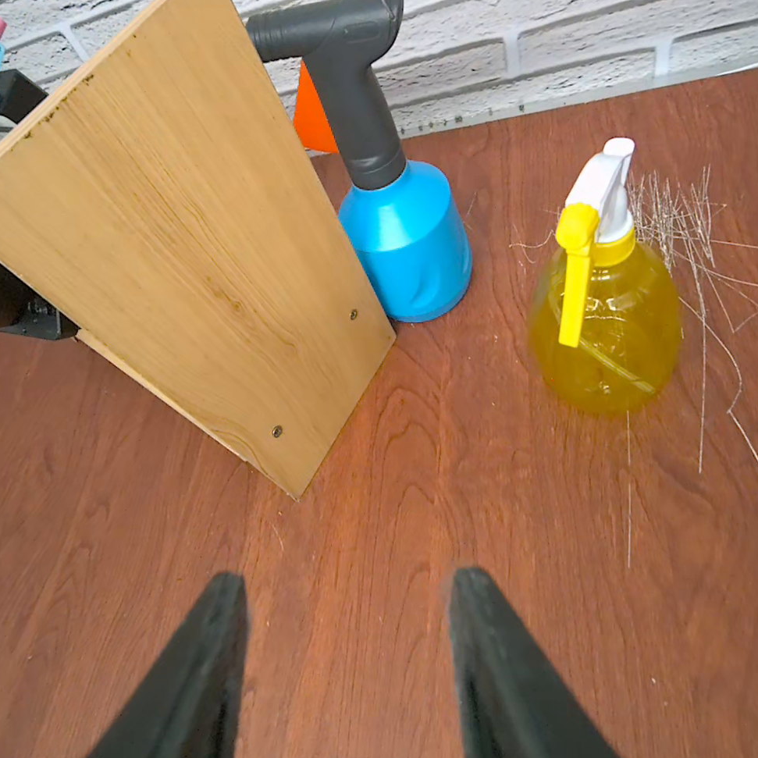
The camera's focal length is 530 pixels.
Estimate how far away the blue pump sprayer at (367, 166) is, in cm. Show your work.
Real size ~ 23.4 cm
Edges: (322, 0), (410, 322)
Size in pixels = sqrt((410 - 322)**2 + (322 - 0)**2) = 334 px
Distance = focal length * real size / size in pixels = 530 * 23.4 / 334 = 37.1 cm
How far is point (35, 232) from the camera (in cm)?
20.8
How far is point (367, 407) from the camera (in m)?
0.433
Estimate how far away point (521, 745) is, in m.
0.064
